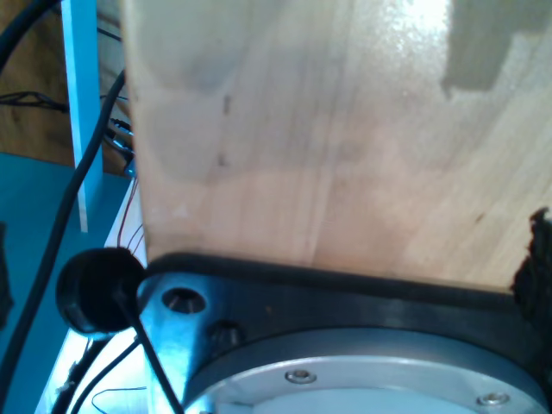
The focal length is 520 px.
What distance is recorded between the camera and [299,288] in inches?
5.30

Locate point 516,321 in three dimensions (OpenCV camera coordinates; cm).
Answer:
(6.3, 2.9, 13.8)

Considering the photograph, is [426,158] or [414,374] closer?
[426,158]

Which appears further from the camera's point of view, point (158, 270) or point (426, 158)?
point (158, 270)

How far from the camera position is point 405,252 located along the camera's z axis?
0.13 meters

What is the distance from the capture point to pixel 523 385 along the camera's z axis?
0.14 m

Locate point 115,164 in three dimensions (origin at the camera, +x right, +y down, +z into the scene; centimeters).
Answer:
(-32.7, -9.5, 108.4)

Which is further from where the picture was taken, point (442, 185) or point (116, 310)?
point (116, 310)

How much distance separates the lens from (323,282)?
0.14m

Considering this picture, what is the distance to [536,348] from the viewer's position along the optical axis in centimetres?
14.6

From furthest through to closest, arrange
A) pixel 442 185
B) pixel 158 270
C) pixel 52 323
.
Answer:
1. pixel 52 323
2. pixel 158 270
3. pixel 442 185

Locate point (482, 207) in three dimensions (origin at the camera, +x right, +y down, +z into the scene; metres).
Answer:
(0.047, -0.001, 0.118)

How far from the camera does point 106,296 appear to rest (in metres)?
0.14

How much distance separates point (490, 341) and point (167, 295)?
0.09 m

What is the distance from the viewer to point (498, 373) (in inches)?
5.46

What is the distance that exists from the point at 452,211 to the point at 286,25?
0.06m

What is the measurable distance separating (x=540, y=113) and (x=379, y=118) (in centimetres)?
3.0

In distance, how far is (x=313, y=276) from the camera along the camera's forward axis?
137mm

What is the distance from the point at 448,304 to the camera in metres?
0.14

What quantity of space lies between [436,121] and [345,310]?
0.06 m

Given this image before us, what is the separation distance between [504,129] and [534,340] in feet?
0.23

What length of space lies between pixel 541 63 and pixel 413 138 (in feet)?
0.08

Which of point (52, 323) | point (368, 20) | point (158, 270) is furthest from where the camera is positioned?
point (52, 323)
